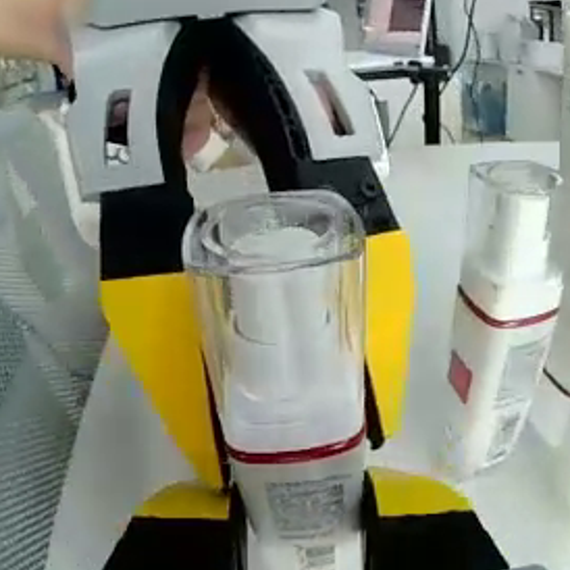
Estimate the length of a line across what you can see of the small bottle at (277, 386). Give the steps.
Real span ≈ 3.0 cm
Endpoints: (211, 388), (365, 385)
Apparent span = √((365 − 211)² + (388 − 385)²) = 154 px
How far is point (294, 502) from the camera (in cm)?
8.6
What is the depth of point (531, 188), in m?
0.106
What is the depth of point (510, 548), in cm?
12.8
